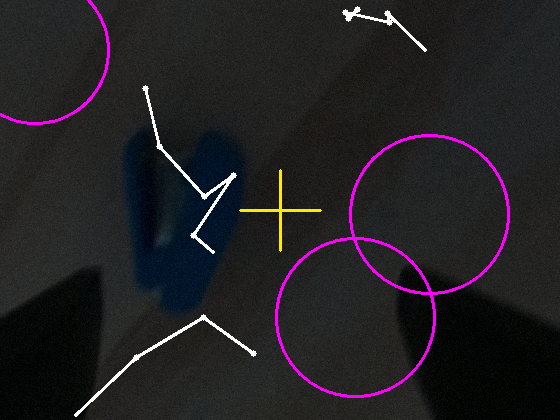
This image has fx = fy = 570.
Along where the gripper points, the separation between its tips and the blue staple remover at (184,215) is 26 mm.
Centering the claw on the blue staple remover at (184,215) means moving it 13 mm left and 4 mm up.
